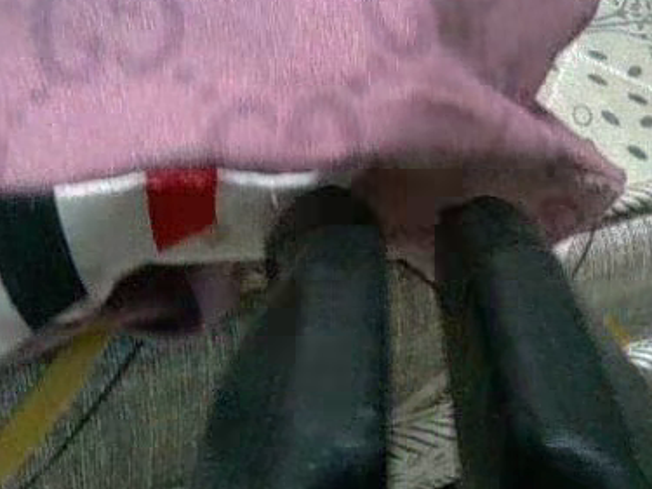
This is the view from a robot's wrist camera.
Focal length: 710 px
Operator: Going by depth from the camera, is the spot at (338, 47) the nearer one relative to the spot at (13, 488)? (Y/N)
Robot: Y
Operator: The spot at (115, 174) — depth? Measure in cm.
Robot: 8.2 cm
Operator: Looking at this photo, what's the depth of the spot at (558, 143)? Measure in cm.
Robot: 11.3 cm
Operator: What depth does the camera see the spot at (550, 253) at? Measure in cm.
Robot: 7.8 cm
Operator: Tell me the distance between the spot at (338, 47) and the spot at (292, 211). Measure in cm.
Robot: 2.1 cm
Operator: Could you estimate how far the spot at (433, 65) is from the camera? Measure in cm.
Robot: 8.8 cm
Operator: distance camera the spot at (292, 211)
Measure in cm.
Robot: 8.5 cm
